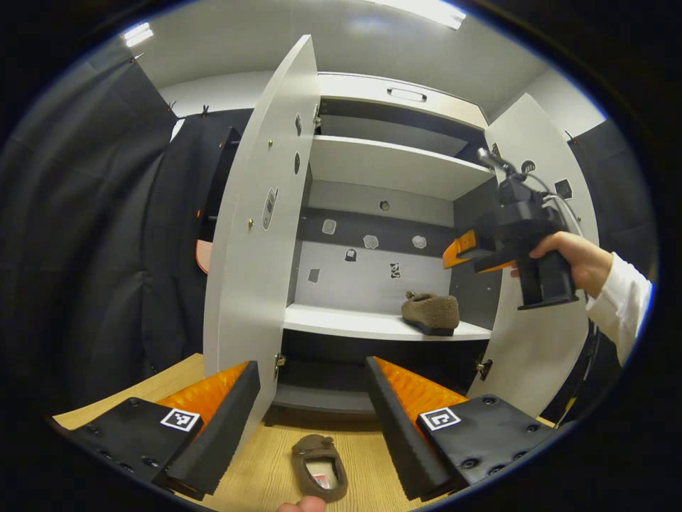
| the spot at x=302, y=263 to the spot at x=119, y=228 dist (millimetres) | 905 |
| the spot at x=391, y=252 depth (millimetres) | 855 |
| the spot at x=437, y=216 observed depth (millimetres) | 871 |
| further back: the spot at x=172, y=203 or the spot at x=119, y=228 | spot at x=172, y=203 |
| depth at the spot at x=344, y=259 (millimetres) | 843 |
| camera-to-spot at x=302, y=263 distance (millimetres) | 832 |
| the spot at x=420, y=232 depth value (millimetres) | 863 |
